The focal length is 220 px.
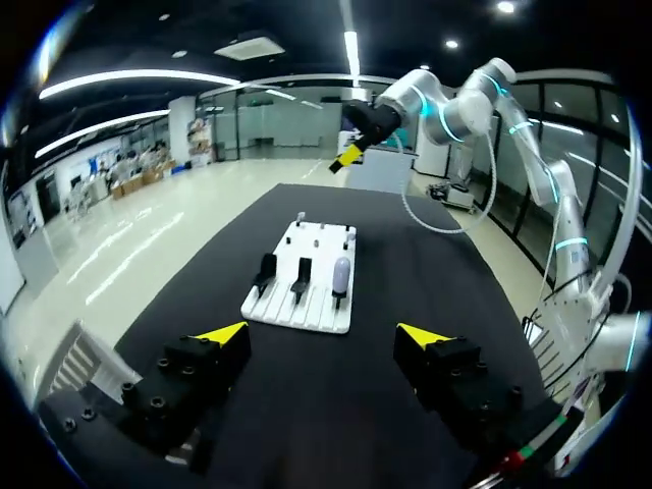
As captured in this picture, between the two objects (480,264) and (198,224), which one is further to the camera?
(198,224)

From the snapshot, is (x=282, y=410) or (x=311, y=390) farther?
(x=311, y=390)

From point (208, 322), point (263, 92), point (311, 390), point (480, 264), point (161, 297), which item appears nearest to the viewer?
point (311, 390)

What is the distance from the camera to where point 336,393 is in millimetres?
195

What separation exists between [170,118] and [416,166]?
6.442m

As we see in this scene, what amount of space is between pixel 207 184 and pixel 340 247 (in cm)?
393.1

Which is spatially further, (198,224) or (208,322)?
(198,224)

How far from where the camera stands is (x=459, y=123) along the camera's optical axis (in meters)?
0.328

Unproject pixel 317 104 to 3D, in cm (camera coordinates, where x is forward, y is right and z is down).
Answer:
(422.0, -27.3, -337.0)

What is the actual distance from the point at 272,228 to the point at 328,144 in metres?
4.767

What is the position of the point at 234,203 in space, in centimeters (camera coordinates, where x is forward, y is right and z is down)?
(266.8, -127.4, -60.8)

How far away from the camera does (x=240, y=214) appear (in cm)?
58.8

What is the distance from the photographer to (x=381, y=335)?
265 millimetres

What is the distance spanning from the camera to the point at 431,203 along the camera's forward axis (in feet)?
2.437

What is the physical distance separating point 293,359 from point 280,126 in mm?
5485

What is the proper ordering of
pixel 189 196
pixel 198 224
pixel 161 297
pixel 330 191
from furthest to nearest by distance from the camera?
pixel 189 196 → pixel 198 224 → pixel 330 191 → pixel 161 297

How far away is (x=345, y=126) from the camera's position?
3.667m

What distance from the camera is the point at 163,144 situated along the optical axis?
430.4 cm

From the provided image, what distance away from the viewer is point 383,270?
0.387 metres

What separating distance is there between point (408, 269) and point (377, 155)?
2.341 meters

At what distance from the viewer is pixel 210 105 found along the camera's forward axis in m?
4.337

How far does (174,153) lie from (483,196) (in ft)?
23.628

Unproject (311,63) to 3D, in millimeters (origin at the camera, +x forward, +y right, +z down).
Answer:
(3300, -377, -3925)
